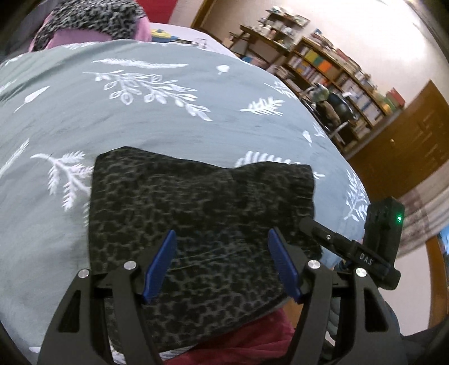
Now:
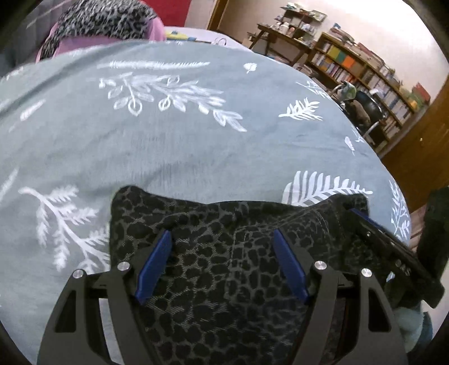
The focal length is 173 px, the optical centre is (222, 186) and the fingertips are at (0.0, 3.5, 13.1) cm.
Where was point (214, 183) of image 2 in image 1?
[182, 153]
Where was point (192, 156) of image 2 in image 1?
[168, 136]
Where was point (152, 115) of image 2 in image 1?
[140, 105]
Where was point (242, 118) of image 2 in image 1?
[209, 111]
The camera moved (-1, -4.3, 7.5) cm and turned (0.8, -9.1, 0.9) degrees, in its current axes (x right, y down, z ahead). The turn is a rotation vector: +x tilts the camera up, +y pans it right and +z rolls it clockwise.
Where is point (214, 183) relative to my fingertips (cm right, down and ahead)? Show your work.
Same point in image 1: (182, 153)
Lens distortion: too large to triangulate
Depth ≈ 19.7 cm
Right of the camera = (x - centre x) · depth / focal length = (214 - 222) · 19.7 / 173 = -0.9 cm
Down from the camera = (y - centre y) · depth / focal length = (183 - 186) · 19.7 / 173 = -0.3 cm
From the fingertips = (right, down, depth) - fingertips = (-0.9, -0.3, 19.7) - (0.0, 3.5, 13.1) = (-0.9, -3.8, 6.6) cm
Would the fingertips close on that exact spot? no
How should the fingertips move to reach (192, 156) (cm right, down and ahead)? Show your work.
Same point in image 1: (168, 136)
Lens distortion: too large to triangulate
Depth ≈ 20.9 cm
Right of the camera ≈ -3.8 cm
Down from the camera ≈ -3.6 cm
From the fingertips = (right, down, depth) - fingertips = (-3.8, -3.6, 20.9) - (0.0, 3.5, 13.1) = (-3.8, -7.1, 7.8) cm
Would the fingertips close on that exact spot? no
